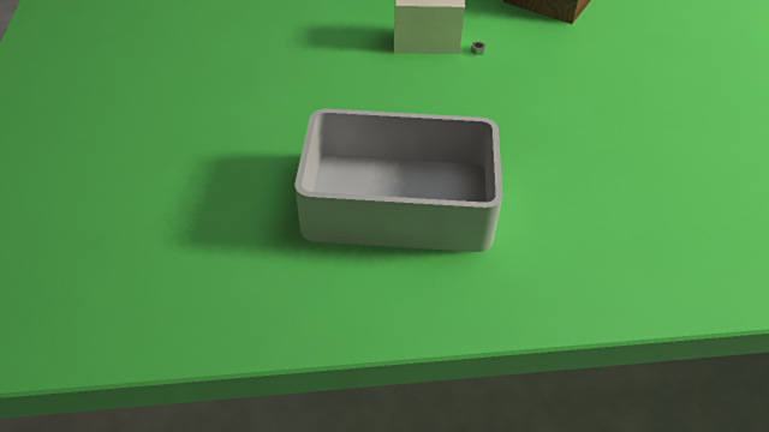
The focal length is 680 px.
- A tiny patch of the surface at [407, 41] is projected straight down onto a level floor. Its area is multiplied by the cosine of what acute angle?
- About 90°.
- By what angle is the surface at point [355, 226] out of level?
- About 90°.
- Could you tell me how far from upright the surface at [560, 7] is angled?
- About 0°.
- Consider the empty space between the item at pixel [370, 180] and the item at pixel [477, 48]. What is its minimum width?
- About 14.7cm.
